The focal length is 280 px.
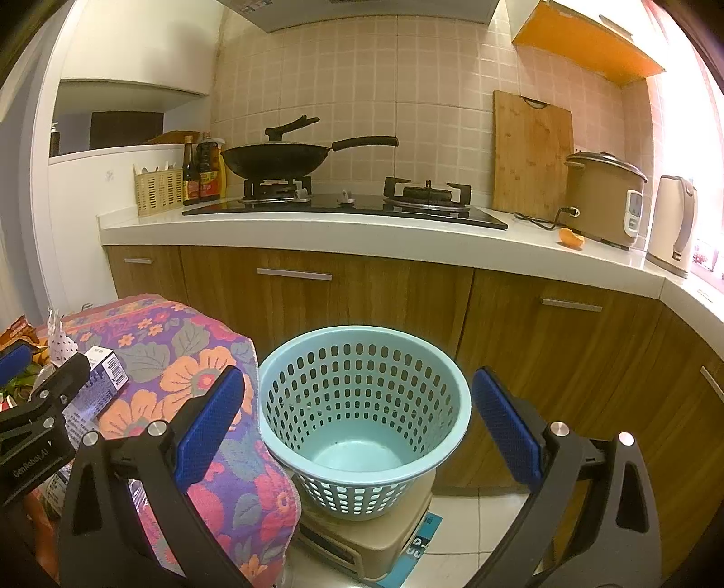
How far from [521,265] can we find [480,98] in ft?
2.430

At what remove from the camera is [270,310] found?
0.529m

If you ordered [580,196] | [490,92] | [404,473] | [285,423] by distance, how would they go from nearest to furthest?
[404,473], [285,423], [580,196], [490,92]

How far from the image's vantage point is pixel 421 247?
40.5cm

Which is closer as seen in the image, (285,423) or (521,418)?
(521,418)

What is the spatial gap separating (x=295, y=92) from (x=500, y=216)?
858 mm

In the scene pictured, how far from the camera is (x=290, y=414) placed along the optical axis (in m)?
0.395

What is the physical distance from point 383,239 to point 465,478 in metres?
0.695

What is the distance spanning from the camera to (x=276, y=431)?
1.072ft

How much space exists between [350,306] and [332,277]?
0.061 meters

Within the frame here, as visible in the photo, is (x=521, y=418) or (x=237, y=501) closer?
(x=521, y=418)

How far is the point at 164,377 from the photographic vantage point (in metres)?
0.228

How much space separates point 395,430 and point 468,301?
0.885 feet

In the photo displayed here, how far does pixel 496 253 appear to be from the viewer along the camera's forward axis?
1.250ft

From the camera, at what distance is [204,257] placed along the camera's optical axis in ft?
1.684

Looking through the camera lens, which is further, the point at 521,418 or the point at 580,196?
the point at 580,196

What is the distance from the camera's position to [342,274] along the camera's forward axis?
46.4cm

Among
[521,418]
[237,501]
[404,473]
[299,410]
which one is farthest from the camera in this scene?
[299,410]

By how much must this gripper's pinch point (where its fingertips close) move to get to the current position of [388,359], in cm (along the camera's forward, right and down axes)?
(31.6, 4.4, 7.0)

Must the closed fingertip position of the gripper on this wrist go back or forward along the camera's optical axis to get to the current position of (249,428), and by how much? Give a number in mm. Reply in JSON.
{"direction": "forward", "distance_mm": 84}

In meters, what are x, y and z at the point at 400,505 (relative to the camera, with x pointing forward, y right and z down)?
(0.364, 0.065, 0.353)

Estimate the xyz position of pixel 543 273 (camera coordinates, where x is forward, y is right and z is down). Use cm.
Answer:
(37.4, 29.0, -3.2)

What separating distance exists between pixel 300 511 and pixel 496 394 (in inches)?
8.99

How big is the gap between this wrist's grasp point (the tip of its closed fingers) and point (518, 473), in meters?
0.084

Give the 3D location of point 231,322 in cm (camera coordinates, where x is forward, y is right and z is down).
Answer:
(56.6, -28.4, 6.2)

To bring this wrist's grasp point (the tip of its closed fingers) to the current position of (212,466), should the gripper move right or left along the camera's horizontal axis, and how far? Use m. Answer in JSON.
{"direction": "left", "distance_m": 0.110}

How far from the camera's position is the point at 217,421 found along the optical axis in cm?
8.1
